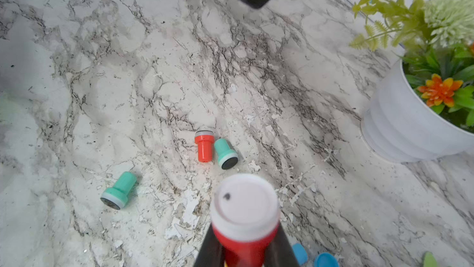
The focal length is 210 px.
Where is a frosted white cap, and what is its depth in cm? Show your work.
Pixel: (245, 209)
Edge pixels: (210, 207), (279, 207)
Apparent size = 279 - 210 = 69 px
Real size: about 2.5 cm
Distance from the camera = focal length * real size / apparent size = 210 * 2.5 / 69 = 7.6 cm
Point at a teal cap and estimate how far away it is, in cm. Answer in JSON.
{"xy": [113, 196], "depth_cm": 22.7}
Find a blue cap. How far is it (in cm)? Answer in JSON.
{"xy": [325, 263], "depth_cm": 23.8}
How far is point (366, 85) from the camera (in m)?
0.394
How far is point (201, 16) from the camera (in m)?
0.440
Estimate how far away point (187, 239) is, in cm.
23.6
